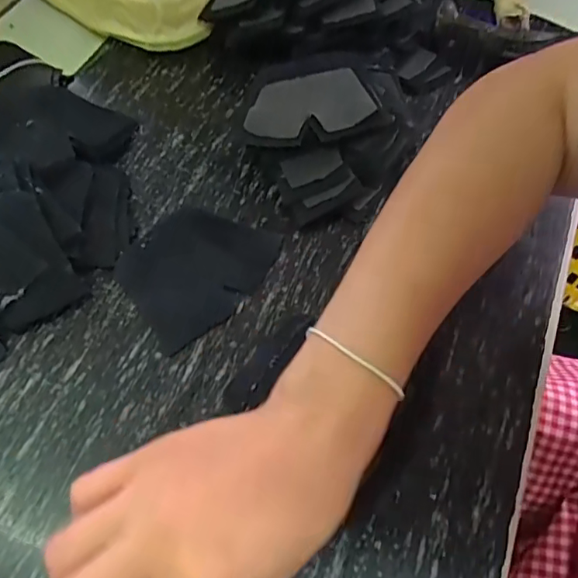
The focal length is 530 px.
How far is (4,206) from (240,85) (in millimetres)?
198

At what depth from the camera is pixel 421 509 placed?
271 millimetres

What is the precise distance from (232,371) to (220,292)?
0.173ft

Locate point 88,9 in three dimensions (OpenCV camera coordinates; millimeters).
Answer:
(-168, -234, 448)

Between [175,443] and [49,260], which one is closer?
[175,443]

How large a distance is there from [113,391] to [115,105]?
225mm

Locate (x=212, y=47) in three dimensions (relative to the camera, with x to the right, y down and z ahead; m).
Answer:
(-0.061, -0.192, 0.426)

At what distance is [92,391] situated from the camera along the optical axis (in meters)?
0.299

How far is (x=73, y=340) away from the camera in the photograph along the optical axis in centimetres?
31.4

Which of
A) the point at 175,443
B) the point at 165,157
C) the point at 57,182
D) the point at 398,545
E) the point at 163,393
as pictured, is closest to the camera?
the point at 175,443

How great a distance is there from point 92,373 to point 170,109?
0.216 metres

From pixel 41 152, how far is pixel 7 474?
0.664 ft

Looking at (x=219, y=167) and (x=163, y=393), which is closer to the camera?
(x=163, y=393)

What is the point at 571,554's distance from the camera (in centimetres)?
37.6

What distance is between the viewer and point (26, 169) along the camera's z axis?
1.117 ft

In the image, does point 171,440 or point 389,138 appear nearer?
point 171,440

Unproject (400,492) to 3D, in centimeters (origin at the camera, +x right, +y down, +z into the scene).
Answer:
(5.8, 10.5, 27.5)

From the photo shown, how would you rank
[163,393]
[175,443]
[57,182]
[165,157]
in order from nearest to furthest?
[175,443] < [163,393] < [57,182] < [165,157]

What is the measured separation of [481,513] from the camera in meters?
0.268

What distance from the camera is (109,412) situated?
294 millimetres

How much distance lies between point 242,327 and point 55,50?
31.0cm

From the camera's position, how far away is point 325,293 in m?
0.326

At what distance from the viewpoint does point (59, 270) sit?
31.8 cm
